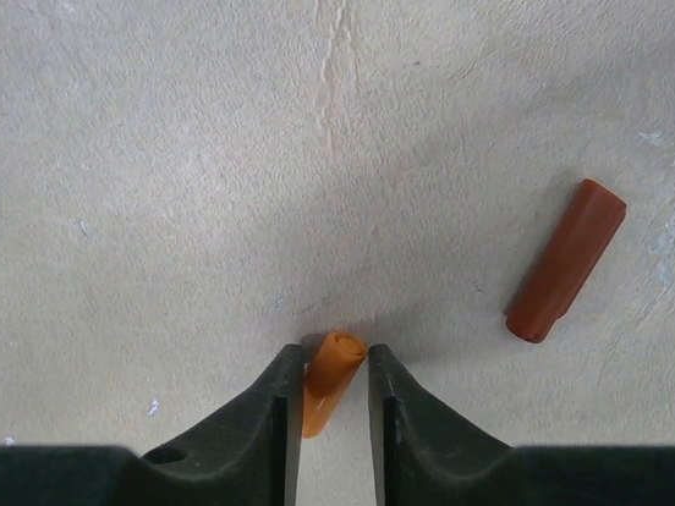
Query: Looking from the bottom of the picture upward, is the orange cap located at (320, 397) seen later than the dark red-brown cap located at (565, 260)?
(A) no (B) yes
Result: A
Query: If the arm swaps the places of the dark red-brown cap located at (565, 260) and the orange cap located at (320, 397), which way does the orange cap located at (320, 397) travel in the image, right or left?
(A) left (B) right
Result: B
Query: Suppose a half-photo thumbnail must include the dark red-brown cap located at (565, 260). Which half, right or left, should it show?
(A) left (B) right
Result: B
